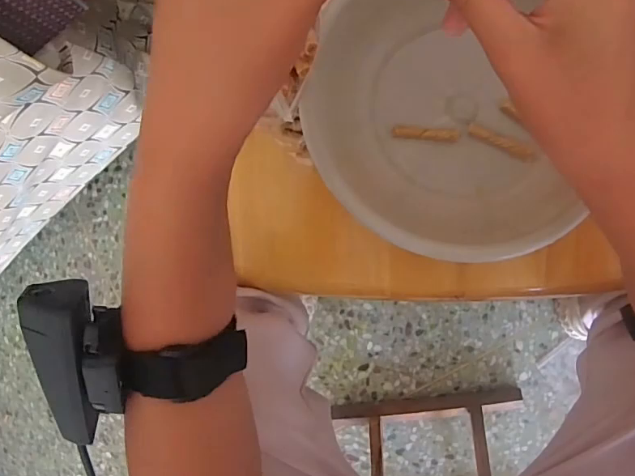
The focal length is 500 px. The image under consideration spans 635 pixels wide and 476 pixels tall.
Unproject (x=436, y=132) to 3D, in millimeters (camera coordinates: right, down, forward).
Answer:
(79, -71, 322)

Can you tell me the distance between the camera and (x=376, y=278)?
34.6 centimetres

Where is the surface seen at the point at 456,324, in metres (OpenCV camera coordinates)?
(0.219, 0.138, 0.761)

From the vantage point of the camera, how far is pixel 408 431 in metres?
0.794

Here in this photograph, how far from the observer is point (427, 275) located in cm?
33.8

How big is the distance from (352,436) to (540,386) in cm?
33.3

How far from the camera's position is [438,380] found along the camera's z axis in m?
0.775

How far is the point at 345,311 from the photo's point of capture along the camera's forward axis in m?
0.796

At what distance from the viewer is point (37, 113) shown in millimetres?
508

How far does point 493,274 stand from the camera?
328mm

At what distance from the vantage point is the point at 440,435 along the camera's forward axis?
2.564ft

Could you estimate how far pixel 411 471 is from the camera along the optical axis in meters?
0.800

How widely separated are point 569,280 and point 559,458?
0.515 feet

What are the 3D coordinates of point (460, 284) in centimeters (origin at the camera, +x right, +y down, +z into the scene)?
(9.8, 3.2, 33.3)
